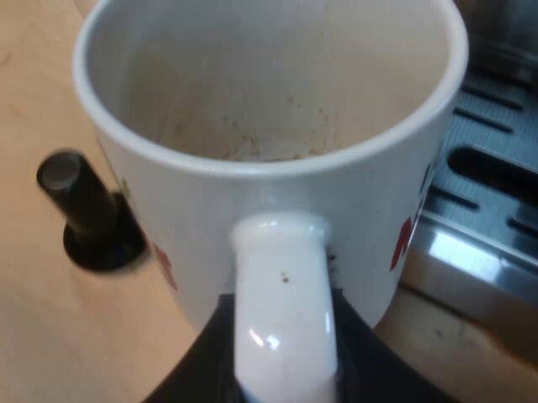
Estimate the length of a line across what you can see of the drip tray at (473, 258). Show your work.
Actual size ≈ 12.9 cm
Edges: (469, 70), (469, 316)
Apparent size = 316 - 70 = 246 px
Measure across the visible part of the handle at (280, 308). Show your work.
Actual size ≈ 1.6 cm
Edges: (235, 309), (331, 307)
Apparent size = √((331 - 235)² + (309 - 307)²) = 96 px
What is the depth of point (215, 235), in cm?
10.1
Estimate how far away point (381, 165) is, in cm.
9.2
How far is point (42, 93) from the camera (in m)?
0.36
